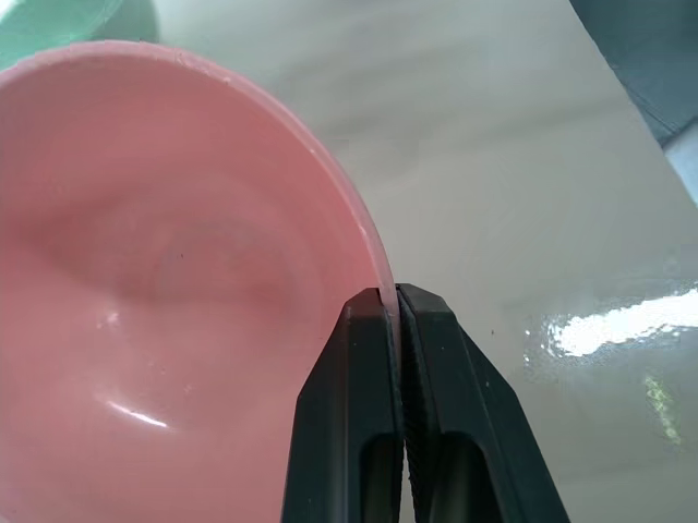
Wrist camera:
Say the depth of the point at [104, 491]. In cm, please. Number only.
13.3
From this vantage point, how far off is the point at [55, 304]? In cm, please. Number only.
13.9
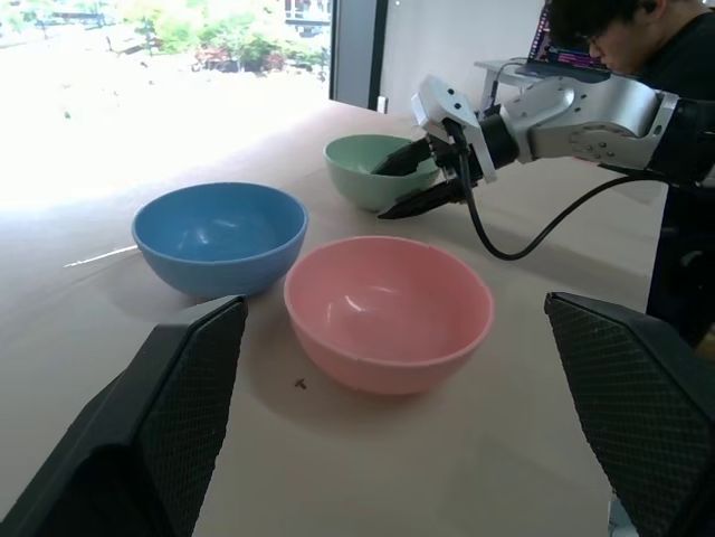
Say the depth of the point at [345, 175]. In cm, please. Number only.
43.2
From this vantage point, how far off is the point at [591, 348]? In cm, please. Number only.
8.4
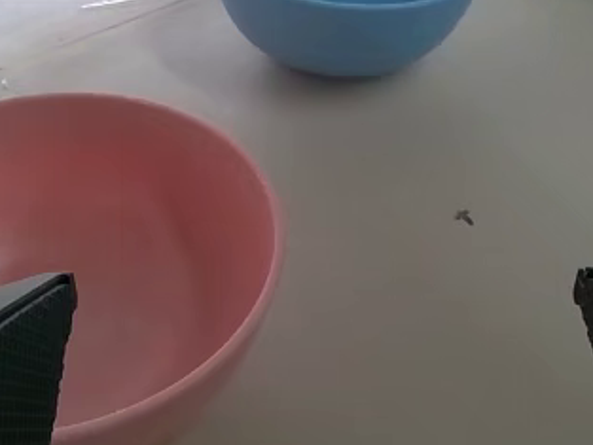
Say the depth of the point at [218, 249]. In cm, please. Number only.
24.0
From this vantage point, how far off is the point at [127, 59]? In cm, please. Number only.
35.8
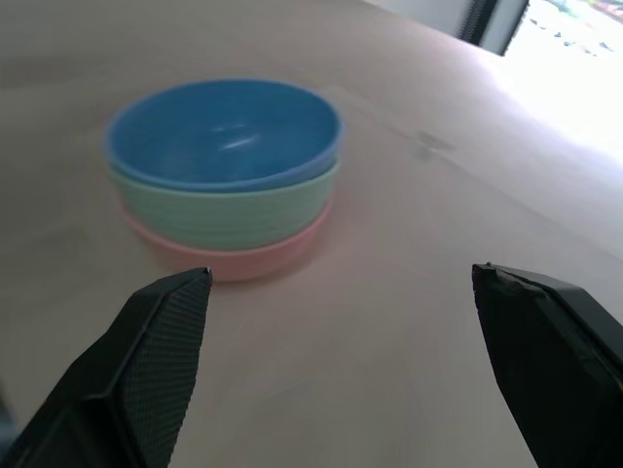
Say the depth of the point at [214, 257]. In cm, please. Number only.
21.8
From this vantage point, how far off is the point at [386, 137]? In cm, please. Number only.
39.9
